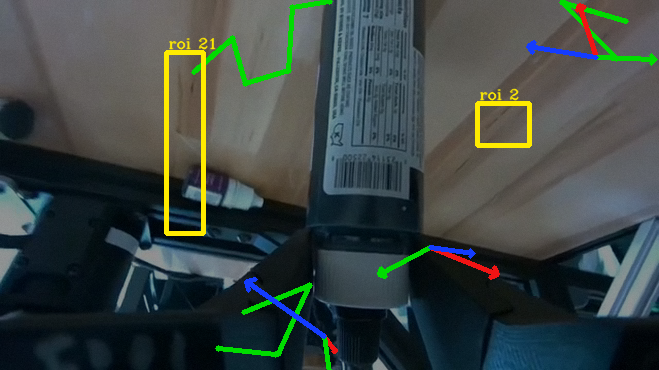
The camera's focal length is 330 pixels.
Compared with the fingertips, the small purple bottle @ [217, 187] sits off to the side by eight centimetres left.
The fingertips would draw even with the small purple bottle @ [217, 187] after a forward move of eight centimetres.
